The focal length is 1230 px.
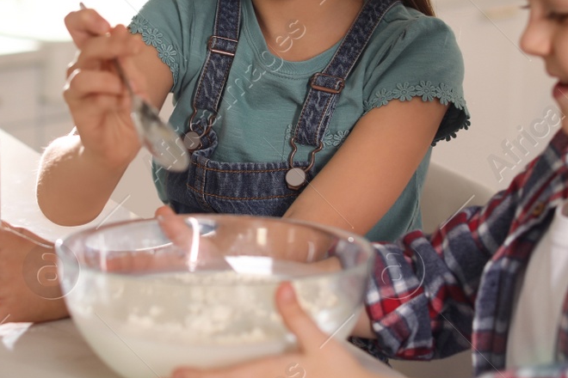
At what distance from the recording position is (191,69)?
58.8 inches

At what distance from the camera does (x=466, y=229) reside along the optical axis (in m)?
1.11

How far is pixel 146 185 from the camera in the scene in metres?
1.59

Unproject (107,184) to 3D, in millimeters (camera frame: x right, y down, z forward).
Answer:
(-185, -5, 1283)

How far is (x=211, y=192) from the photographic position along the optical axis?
1.46 metres

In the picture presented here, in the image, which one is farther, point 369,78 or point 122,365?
point 369,78

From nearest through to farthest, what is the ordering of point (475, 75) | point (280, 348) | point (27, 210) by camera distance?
point (280, 348) < point (27, 210) < point (475, 75)

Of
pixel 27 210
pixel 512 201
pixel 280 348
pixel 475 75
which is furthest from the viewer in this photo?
pixel 475 75

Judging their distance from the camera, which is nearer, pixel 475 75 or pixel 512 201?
pixel 512 201

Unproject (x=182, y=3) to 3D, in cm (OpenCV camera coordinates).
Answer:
(-12, -23, 149)

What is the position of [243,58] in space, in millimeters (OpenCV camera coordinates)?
(-49, -157, 1473)

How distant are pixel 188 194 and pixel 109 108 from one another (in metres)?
0.34

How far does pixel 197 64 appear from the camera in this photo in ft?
4.89

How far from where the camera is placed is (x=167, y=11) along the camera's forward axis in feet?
4.87

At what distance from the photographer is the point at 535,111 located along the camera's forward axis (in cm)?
419

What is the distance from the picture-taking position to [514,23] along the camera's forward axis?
4.01m

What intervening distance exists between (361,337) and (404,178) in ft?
1.04

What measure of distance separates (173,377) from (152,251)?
0.57 feet

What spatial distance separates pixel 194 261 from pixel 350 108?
51 centimetres

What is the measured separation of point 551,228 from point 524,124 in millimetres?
3263

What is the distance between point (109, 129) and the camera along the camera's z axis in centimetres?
118

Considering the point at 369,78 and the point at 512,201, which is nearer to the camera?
the point at 512,201

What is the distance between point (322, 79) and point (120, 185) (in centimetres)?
31
